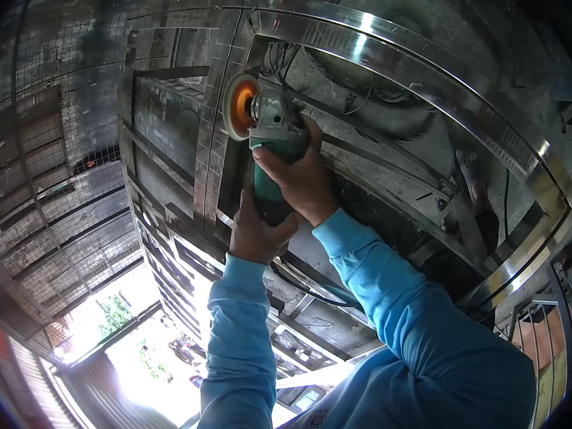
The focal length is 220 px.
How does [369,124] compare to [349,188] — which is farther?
[369,124]

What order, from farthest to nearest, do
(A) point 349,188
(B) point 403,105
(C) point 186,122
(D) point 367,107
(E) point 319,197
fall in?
(D) point 367,107, (B) point 403,105, (C) point 186,122, (A) point 349,188, (E) point 319,197

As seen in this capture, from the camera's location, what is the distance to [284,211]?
31.6 centimetres

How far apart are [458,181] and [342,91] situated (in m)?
0.640

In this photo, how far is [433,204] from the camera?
826 millimetres

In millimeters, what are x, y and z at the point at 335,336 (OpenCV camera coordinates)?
(135, 334, 522)

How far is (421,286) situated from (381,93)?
781 mm

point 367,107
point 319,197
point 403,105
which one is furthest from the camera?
point 367,107

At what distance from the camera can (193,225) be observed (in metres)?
0.516

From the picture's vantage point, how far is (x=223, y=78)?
0.944 feet

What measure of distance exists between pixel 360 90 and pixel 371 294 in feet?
2.728

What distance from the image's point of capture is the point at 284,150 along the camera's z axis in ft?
0.887

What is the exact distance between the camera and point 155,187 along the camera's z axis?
2.168 feet

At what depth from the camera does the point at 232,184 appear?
430 millimetres

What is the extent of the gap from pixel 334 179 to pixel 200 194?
283 millimetres

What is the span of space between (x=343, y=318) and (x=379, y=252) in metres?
0.269

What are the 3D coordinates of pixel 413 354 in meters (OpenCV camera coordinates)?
(0.152, 0.169, 0.191)

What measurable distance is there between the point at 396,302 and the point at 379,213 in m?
0.138

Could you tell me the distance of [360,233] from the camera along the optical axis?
0.943ft

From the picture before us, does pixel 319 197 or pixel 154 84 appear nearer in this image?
pixel 319 197

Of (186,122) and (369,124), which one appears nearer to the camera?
(186,122)

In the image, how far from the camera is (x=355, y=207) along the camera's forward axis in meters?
0.337

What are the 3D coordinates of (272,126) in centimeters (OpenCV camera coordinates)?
(-1.7, -10.8, 25.7)
